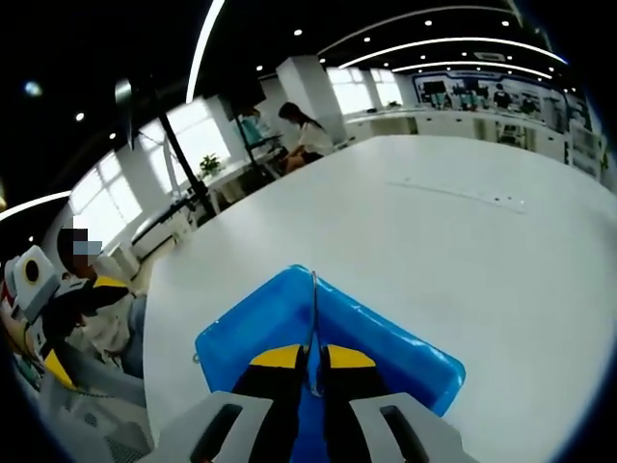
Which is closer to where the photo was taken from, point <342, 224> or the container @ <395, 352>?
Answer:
the container @ <395, 352>
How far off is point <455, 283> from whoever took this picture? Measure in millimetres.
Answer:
approx. 167 millimetres
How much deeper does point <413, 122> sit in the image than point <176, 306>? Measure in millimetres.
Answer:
approx. 2492 millimetres
